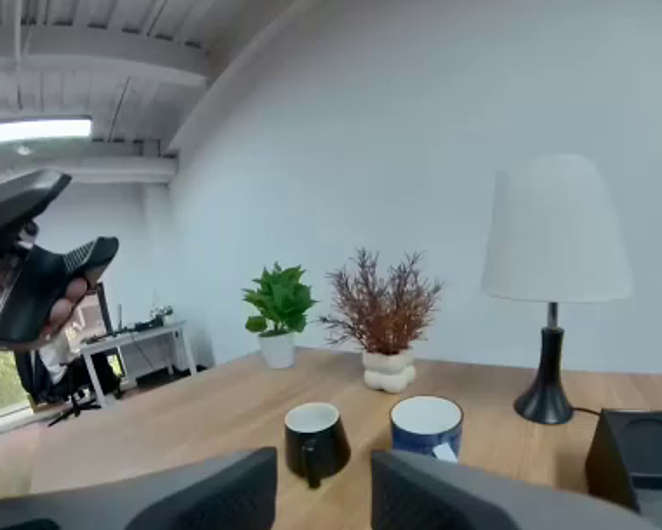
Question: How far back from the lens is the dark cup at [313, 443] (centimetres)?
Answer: It's about 24.3 centimetres away.

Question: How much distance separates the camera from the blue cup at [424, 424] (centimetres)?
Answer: It's about 24.5 centimetres away.

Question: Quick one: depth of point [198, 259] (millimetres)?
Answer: I'd estimate 2457 millimetres.

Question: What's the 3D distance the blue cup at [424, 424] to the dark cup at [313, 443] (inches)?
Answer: Looks like 5.0 inches.

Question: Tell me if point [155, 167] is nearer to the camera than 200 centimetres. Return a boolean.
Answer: False

